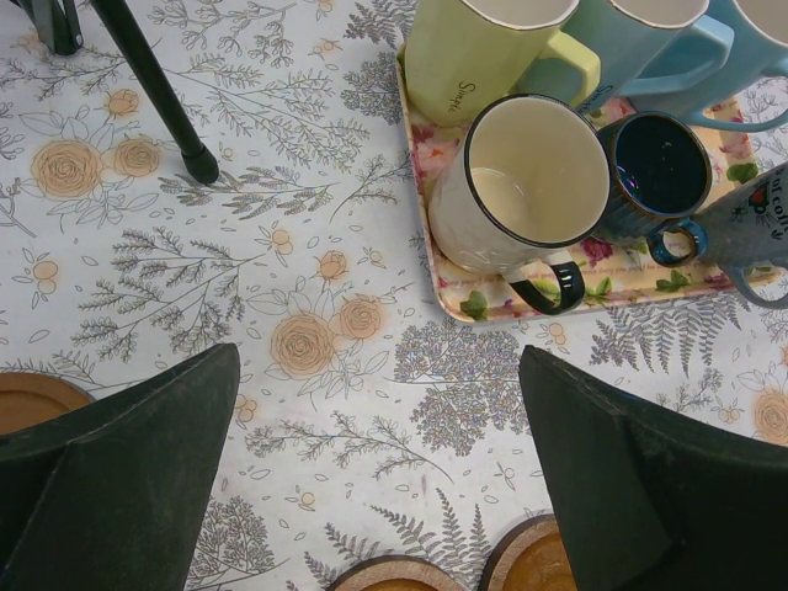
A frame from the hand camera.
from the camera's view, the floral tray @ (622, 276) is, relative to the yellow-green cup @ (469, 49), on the right.
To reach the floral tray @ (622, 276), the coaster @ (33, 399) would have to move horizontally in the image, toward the right.
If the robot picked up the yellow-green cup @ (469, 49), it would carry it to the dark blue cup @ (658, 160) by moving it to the right in the frame.
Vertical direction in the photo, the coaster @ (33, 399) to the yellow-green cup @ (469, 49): up.
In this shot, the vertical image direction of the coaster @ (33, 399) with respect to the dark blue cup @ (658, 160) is down.
